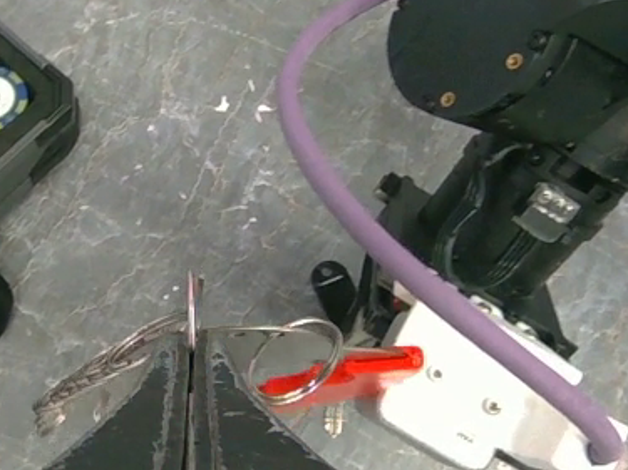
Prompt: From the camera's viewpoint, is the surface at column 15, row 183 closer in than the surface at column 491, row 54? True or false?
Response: False

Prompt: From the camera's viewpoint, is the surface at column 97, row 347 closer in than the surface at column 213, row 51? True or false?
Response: True

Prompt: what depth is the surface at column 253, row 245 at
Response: 42.0cm

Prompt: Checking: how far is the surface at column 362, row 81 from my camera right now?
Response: 46.4cm

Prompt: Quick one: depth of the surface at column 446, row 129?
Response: 46.2cm

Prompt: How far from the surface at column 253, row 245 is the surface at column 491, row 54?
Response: 23.2cm

